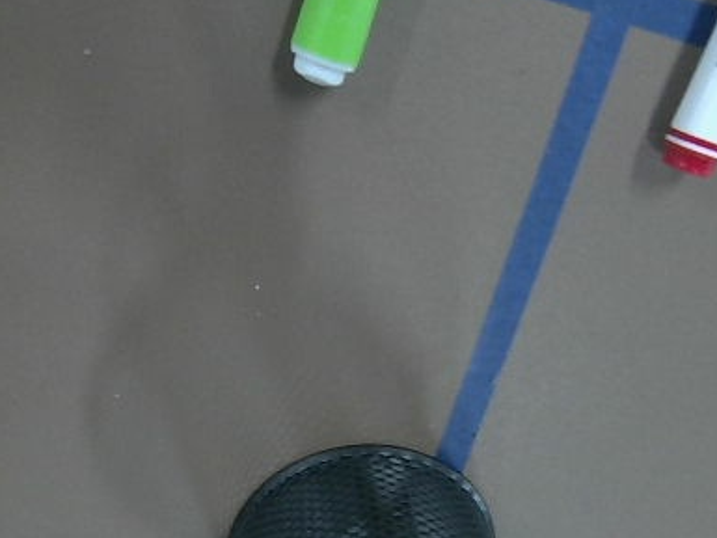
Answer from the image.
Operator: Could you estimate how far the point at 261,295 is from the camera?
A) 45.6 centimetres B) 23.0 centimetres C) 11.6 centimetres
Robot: B)
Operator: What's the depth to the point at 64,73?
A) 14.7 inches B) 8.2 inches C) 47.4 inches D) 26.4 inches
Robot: B)
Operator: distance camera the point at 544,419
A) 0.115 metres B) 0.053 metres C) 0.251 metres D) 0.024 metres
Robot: C)
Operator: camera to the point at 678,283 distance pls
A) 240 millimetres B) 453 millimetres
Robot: A)
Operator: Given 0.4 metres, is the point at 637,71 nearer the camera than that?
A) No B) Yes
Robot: B)
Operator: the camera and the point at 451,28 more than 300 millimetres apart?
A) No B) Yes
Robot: A)
